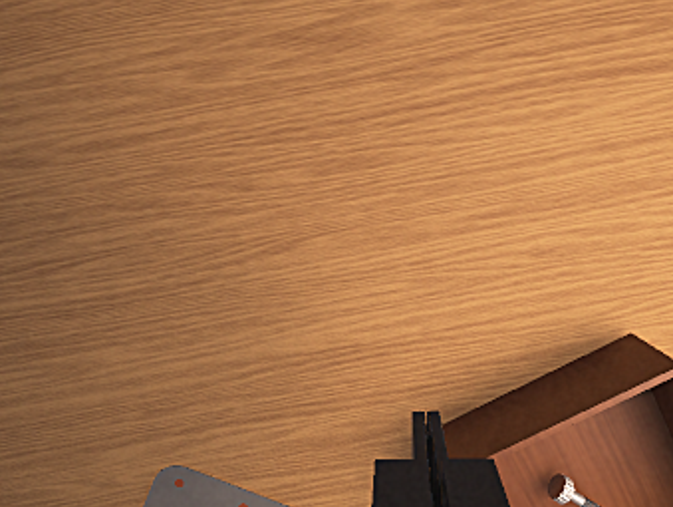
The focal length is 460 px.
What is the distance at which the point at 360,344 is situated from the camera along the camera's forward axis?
0.241 m

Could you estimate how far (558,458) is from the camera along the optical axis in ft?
0.777

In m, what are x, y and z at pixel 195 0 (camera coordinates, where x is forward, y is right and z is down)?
(0.223, -0.062, -0.114)

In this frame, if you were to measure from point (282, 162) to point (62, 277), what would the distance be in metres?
0.128

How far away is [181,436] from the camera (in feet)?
0.854

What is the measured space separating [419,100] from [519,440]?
165mm

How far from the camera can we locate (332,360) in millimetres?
244

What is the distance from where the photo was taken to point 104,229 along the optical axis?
0.246m

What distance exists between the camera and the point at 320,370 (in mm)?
246

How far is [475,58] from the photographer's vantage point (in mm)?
213

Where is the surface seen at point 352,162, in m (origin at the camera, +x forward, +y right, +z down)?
(0.227, 0.009, -0.044)

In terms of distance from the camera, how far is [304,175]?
0.230 meters

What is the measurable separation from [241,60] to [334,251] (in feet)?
0.323
